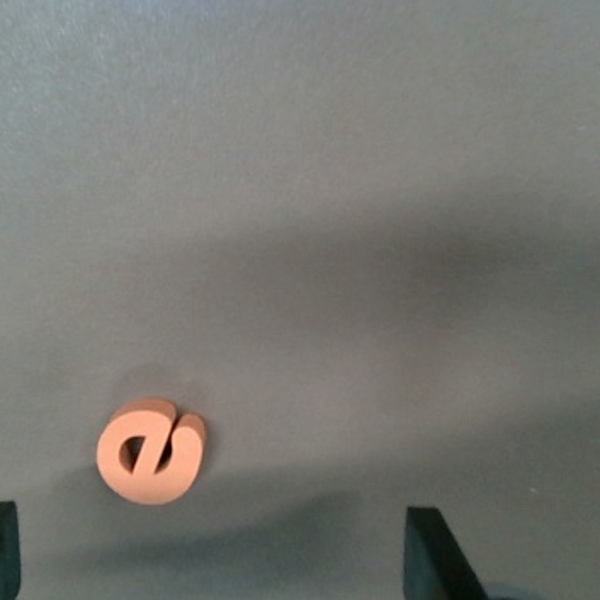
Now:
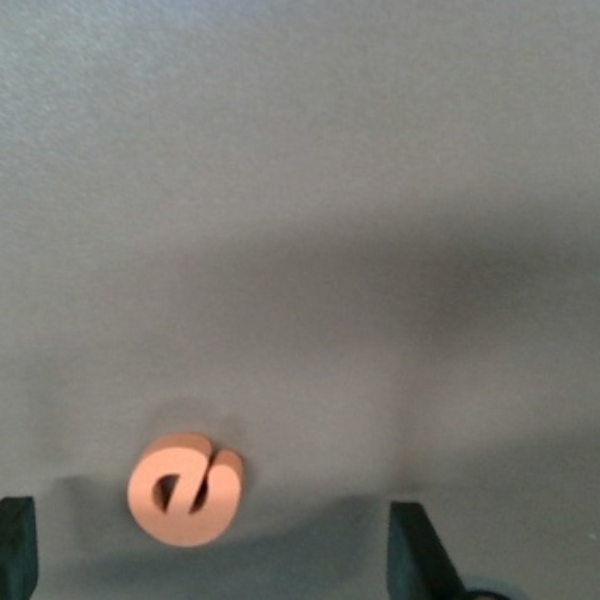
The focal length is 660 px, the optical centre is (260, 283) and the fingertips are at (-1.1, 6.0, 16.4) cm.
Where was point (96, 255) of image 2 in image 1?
[65, 231]
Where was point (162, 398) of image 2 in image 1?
[139, 377]
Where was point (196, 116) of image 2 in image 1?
[156, 97]
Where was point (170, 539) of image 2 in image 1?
[138, 498]
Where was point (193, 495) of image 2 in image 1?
[157, 455]
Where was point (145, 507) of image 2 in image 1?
[113, 467]
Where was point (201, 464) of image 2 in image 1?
[165, 426]
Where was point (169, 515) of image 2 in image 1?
[135, 475]
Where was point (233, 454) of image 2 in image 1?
[196, 417]
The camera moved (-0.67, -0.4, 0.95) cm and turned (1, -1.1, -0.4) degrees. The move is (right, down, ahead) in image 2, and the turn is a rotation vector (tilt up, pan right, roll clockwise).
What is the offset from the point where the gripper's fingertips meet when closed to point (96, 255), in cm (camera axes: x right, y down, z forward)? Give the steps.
In image 1: (65, 231)
Lens distortion: small
Without the rotation = (65, 231) rotated by (-1, 1.1, 0.4) degrees = (79, 242)
Shift in x = 79 - 96 = -17 px
Pixels from centre = 79 - 260 = -181 px
Depth = (focal length * move right - pixels from centre * move ahead) / shift = (660 * (-0.67) - (-181) * 0.95) / (-17) = (-442.2 - (-171.95)) / (-17) = -270.25 / (-17) = 15.9 cm
Right of the camera = (x - centre x) * depth / focal length = (96 - 260) * 15.9 / 660 = -4.0 cm
Down from the camera = (y - centre y) * depth / focal length = (255 - 283) * 15.9 / 660 = -0.7 cm
From the fingertips = (right, down, depth) - fingertips = (-4.0, -0.7, 15.9) - (-1.1, 6.0, 16.4) = (-2.9, -6.7, -0.5) cm
Between the fingers? no
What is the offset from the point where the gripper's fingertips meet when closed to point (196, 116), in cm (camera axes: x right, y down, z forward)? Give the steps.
In image 1: (156, 97)
Lens distortion: small
Without the rotation = (156, 97) rotated by (-1, 1.1, 0.4) degrees = (171, 109)
Shift in x = 171 - 196 = -25 px
Pixels from centre = 171 - 260 = -89 px
Depth = (focal length * move right - pixels from centre * move ahead) / shift = (660 * (-0.67) - (-89) * 0.95) / (-25) = (-442.2 - (-84.55)) / (-25) = -357.65 / (-25) = 14.3 cm
Right of the camera = (x - centre x) * depth / focal length = (196 - 260) * 14.3 / 660 = -1.4 cm
Down from the camera = (y - centre y) * depth / focal length = (116 - 283) * 14.3 / 660 = -3.6 cm
From the fingertips = (right, down, depth) - fingertips = (-1.4, -3.6, 14.3) - (-1.1, 6.0, 16.4) = (-0.3, -9.6, -2.1) cm
Between the fingers? no
